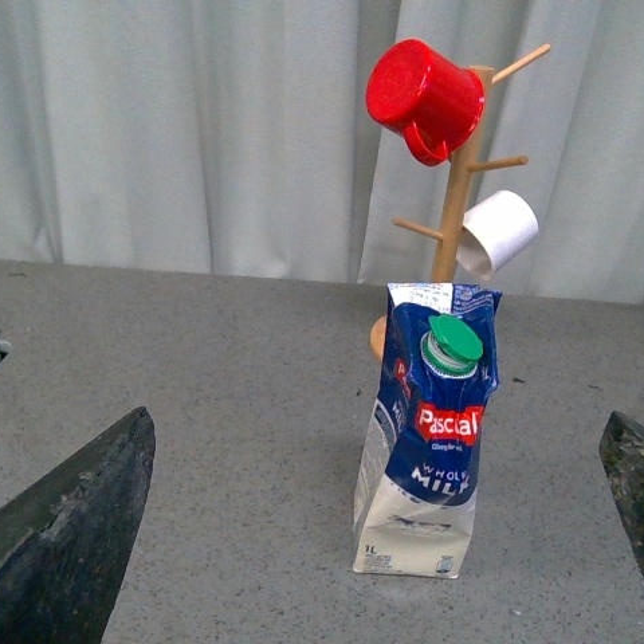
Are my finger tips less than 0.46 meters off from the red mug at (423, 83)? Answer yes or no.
Yes.
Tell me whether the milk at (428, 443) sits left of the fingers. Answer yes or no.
No.
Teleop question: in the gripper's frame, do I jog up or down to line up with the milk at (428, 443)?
Down.
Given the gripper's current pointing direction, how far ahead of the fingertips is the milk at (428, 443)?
~13.2 centimeters.
